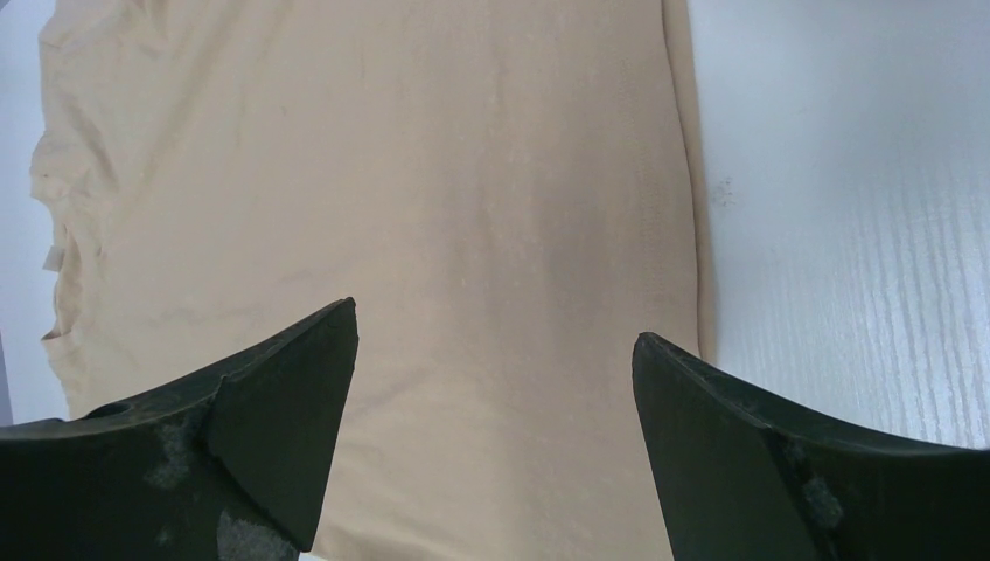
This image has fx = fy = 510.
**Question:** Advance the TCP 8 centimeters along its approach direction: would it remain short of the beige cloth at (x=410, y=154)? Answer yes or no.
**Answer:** Yes

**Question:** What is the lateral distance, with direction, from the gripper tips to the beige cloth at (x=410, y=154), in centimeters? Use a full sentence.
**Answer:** Lining my fingers up with the beige cloth at (x=410, y=154) takes a sideways move of 5.0 centimeters left.

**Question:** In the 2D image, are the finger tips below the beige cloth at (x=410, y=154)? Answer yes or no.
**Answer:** Yes.

